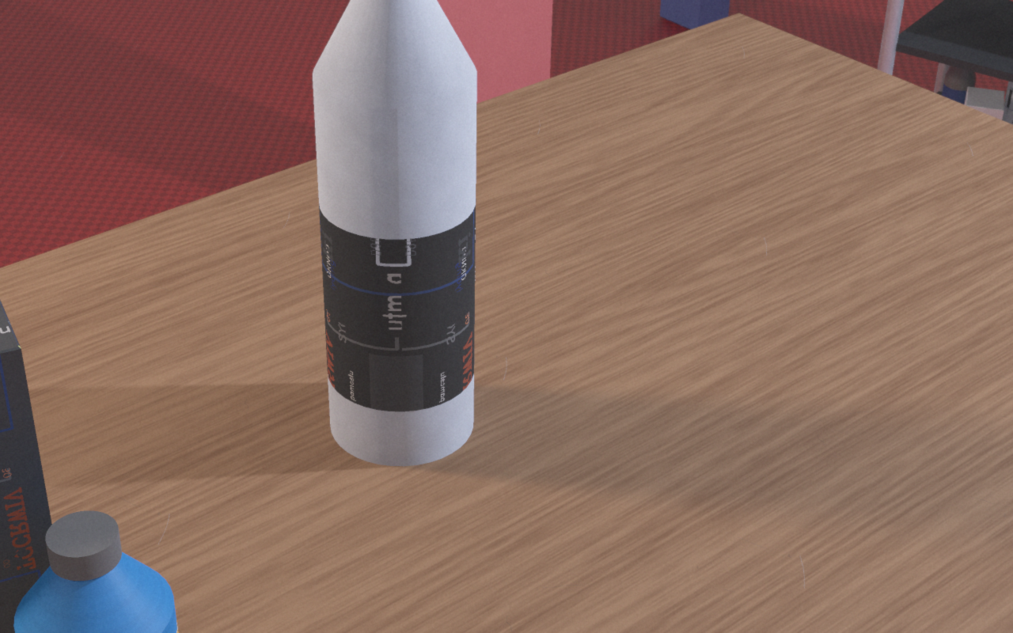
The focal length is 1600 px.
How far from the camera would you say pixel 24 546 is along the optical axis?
2.397 ft

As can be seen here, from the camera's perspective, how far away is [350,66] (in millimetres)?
825

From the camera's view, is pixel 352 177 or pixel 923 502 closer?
pixel 352 177

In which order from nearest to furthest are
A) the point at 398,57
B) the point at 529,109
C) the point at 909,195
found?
the point at 398,57
the point at 909,195
the point at 529,109

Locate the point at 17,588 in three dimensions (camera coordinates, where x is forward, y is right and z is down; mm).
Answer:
(741, -226, 126)

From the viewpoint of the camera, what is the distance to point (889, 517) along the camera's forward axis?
916mm

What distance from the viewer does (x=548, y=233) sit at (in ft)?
3.88

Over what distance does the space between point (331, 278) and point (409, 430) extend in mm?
103

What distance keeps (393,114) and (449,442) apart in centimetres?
22.2

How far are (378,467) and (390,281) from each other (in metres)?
0.13

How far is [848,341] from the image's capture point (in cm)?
106.9

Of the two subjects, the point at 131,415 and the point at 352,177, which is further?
the point at 131,415

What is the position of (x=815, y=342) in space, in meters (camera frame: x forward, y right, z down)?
(1.067, 0.206, 0.017)

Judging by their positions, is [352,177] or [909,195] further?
[909,195]

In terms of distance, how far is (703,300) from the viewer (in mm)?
1109

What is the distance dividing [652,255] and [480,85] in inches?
44.88

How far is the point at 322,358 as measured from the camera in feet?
3.41

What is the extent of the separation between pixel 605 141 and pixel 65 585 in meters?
0.74

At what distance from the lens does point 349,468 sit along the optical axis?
94.4 centimetres

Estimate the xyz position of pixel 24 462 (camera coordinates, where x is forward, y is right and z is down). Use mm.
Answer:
(708, -214, 65)

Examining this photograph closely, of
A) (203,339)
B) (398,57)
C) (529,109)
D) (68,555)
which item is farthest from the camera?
(529,109)

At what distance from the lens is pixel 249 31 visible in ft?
10.25

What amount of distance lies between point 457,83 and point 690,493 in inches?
10.94
